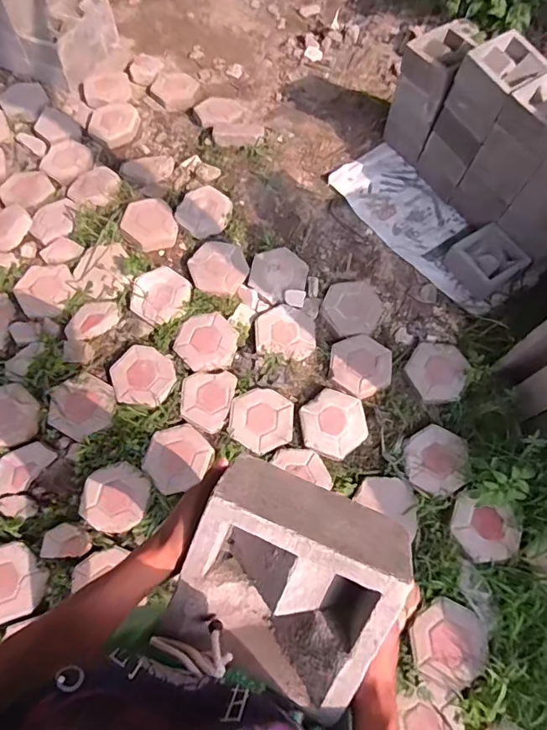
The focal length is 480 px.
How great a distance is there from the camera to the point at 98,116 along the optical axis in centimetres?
200.8

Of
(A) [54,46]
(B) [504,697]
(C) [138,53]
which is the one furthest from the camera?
(C) [138,53]

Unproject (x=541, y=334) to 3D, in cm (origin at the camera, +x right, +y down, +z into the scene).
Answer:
(72.0, -8.2, 129.2)

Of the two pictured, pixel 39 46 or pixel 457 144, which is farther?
pixel 39 46

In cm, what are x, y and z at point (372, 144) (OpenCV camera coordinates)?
(39.9, -88.3, 192.9)

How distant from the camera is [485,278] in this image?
5.501 feet

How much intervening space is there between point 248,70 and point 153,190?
33.33 inches

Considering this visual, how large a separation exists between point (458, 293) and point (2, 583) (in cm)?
166.8

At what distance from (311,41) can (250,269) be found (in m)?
1.342

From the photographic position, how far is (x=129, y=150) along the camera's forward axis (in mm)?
1952

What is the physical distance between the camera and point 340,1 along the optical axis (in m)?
2.339

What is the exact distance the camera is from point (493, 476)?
1285mm

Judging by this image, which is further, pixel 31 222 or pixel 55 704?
pixel 31 222

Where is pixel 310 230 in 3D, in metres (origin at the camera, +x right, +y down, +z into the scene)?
(0.139, -0.502, 1.793)

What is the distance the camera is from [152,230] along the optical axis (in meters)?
1.713

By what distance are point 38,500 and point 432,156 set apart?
69.65 inches

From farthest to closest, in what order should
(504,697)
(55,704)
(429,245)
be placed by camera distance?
(429,245)
(504,697)
(55,704)

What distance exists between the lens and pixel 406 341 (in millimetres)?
1618

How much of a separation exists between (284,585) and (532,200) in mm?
1519

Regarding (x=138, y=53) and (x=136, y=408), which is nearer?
(x=136, y=408)

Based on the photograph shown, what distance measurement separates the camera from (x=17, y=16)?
6.251ft

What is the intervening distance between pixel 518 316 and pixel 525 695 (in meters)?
1.060

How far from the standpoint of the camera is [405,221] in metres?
1.820
